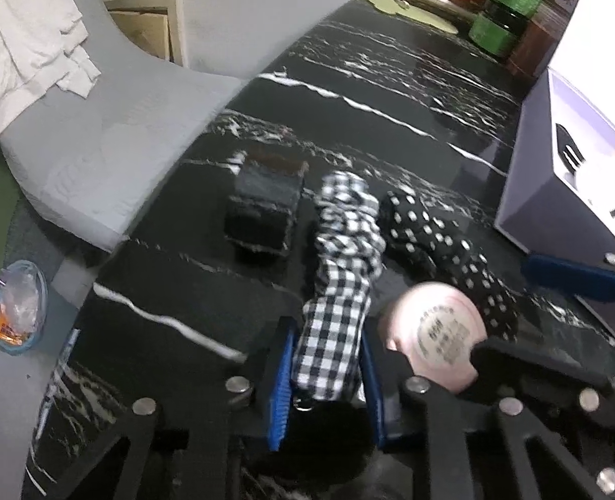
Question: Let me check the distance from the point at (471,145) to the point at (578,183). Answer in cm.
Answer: about 12.2 cm

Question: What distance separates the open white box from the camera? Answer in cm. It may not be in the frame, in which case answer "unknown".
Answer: about 14.6 cm

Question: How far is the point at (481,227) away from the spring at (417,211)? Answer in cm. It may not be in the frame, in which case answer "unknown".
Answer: unknown

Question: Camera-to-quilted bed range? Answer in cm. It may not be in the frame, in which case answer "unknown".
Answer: unknown

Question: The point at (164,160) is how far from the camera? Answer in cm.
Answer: about 51.0 cm

